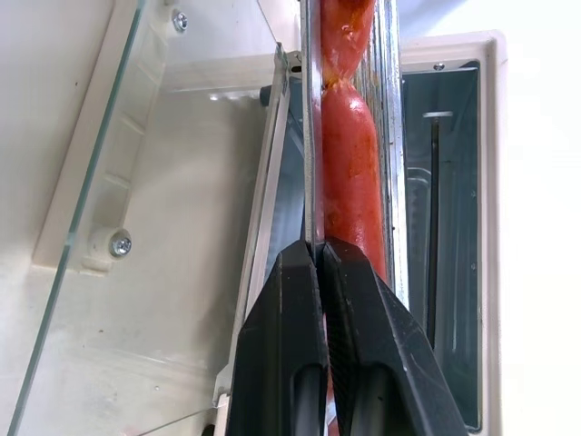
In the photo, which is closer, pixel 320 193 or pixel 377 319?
pixel 377 319

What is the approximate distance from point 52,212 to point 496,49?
281mm

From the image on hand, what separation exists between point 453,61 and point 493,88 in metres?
0.040

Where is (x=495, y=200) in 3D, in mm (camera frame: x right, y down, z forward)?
(131, -11, 222)

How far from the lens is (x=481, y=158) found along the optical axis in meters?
0.232

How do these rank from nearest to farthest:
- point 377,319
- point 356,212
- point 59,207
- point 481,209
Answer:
point 377,319, point 356,212, point 59,207, point 481,209

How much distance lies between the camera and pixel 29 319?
0.460 feet

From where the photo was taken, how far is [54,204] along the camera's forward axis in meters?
0.151

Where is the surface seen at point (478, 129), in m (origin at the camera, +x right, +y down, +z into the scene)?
(0.132, -0.061, 0.244)

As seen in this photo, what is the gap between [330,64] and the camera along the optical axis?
0.102m

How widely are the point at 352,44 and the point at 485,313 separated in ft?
0.593

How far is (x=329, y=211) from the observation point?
0.324 feet

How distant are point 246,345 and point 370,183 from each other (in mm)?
58

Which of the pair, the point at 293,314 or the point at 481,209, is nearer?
the point at 293,314

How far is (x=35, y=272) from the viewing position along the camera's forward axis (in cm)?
14.5

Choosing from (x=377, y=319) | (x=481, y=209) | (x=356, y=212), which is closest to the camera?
(x=377, y=319)

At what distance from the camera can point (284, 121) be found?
0.295 meters

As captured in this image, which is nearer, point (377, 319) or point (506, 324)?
point (377, 319)

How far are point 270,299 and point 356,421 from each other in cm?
2.6

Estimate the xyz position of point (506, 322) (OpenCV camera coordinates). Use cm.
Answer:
(12.8, 6.1, 20.7)

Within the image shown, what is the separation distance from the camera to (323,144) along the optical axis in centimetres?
10.0

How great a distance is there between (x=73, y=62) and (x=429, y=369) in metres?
0.182

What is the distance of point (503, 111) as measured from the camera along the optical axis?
233 millimetres
